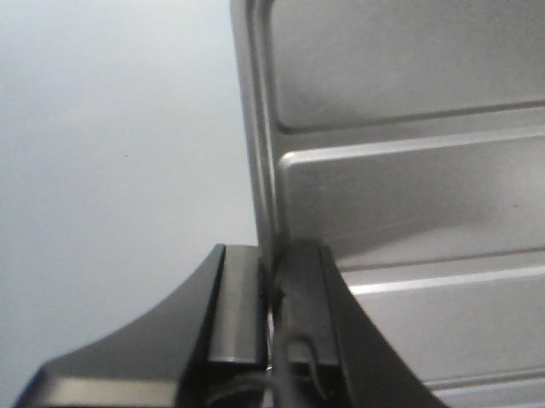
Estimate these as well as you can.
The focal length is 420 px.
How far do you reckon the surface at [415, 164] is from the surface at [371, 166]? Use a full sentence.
Between the surface at [415, 164] and the surface at [371, 166], the distance is 1.2 centimeters.
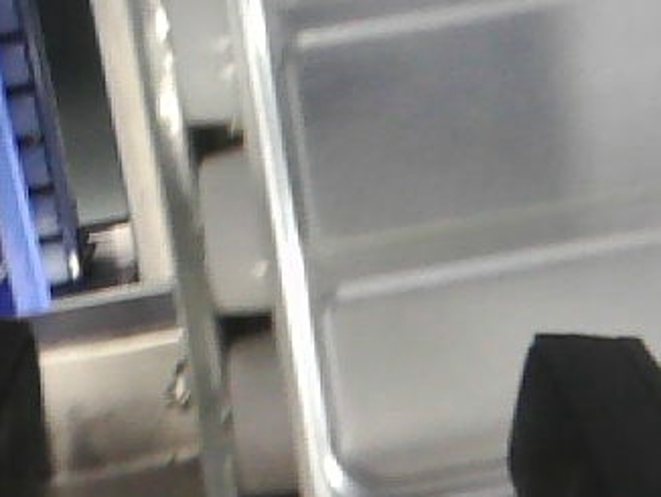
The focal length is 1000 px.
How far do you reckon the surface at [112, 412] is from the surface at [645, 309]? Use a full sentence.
Between the surface at [112, 412] and the surface at [645, 309], the distance is 11.3 centimeters.
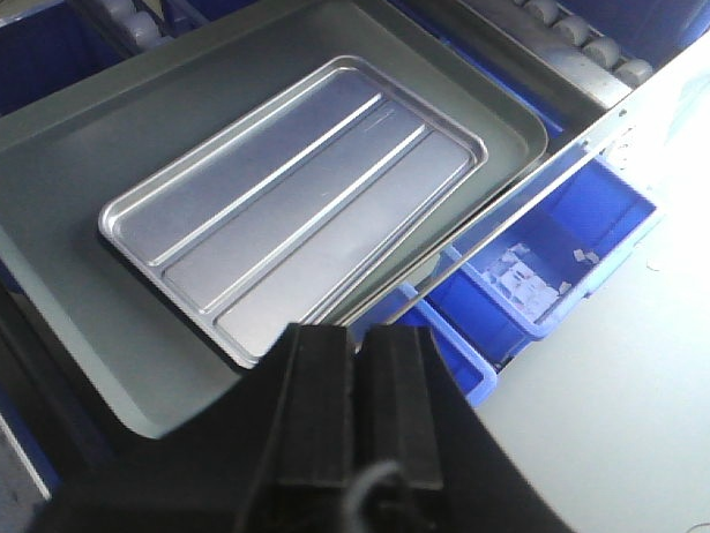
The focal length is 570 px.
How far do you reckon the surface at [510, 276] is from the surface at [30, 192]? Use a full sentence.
Between the surface at [510, 276] and the surface at [30, 192], the distance is 93.9 centimeters.
